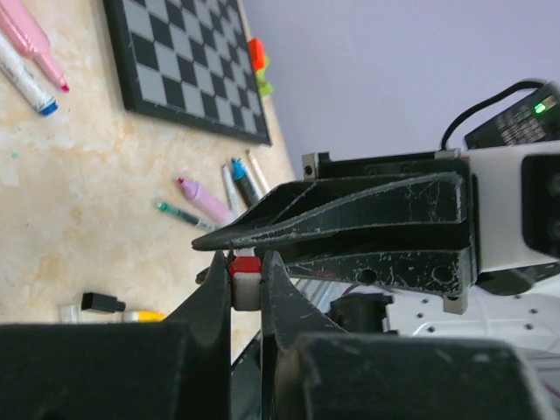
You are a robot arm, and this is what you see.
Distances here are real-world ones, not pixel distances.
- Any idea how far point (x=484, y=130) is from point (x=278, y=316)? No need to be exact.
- 207 millimeters
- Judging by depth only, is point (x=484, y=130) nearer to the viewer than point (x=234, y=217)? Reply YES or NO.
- YES
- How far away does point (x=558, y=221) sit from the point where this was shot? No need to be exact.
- 156 millimeters
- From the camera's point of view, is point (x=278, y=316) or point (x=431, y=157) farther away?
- Point (x=431, y=157)
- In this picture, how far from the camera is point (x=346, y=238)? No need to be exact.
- 187 millimeters
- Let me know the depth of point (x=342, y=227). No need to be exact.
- 179 millimeters
